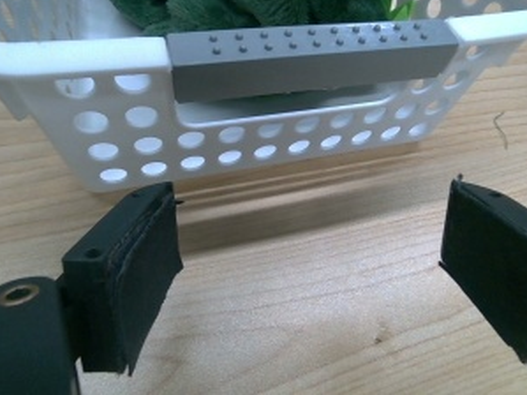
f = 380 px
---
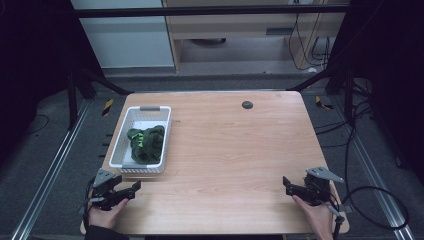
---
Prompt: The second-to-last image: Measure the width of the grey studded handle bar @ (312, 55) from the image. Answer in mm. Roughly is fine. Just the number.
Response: 17

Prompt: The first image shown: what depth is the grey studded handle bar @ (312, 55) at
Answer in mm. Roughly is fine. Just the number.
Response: 95

